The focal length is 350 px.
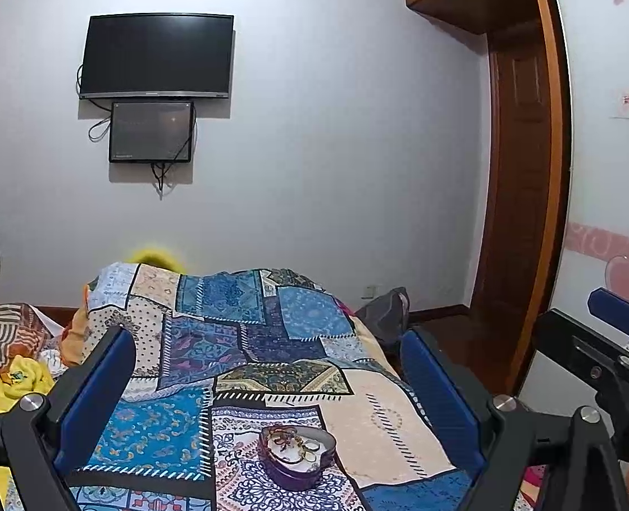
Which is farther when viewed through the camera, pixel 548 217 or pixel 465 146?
pixel 465 146

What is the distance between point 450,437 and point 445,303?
98.38 inches

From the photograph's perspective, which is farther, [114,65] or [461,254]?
[461,254]

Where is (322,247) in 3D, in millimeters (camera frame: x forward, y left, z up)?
(1913, -42, 42)

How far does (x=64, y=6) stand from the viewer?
3.514ft

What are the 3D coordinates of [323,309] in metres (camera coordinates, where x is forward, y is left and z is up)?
(1.040, -0.030, -0.164)

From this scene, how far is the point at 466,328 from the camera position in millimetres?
2210

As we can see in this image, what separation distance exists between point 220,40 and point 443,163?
151.0cm

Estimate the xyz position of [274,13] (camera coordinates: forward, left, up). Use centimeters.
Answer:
(148.8, 16.9, 127.3)

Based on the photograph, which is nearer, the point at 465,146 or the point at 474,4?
the point at 474,4

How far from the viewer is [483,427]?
0.238 ft

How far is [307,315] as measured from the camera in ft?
3.303

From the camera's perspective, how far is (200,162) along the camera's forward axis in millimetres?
1569

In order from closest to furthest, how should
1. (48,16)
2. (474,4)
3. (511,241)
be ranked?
(48,16) < (474,4) < (511,241)

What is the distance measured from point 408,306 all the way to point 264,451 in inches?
64.31

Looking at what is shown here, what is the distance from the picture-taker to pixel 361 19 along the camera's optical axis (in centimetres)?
165.1

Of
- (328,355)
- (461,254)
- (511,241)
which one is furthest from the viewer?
(461,254)

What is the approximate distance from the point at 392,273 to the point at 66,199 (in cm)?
190.5

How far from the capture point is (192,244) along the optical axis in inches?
65.25

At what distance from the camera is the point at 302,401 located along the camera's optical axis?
1.757ft

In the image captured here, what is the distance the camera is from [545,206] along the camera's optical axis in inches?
66.29

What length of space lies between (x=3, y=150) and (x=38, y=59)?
51.4 cm

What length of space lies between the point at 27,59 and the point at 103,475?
6.286ft
